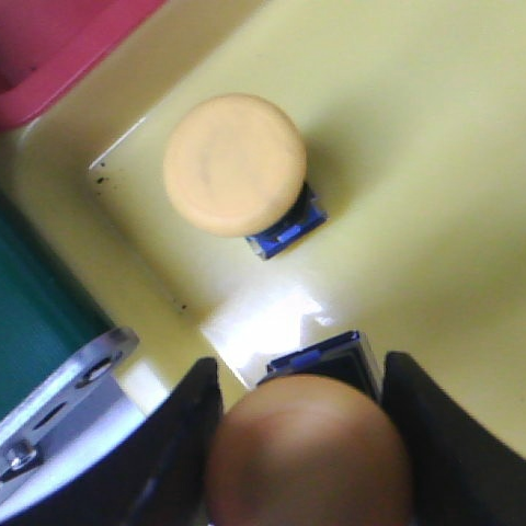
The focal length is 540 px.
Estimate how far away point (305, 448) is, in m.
0.09
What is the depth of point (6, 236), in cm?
16.0
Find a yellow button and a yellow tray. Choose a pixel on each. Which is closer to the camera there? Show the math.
Yellow button: at (236, 150), depth: about 14.2 cm
Yellow tray: at (477, 132), depth: about 20.8 cm
Comparison: 14.2 < 20.8
Closer: yellow button
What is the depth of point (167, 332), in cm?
20.5
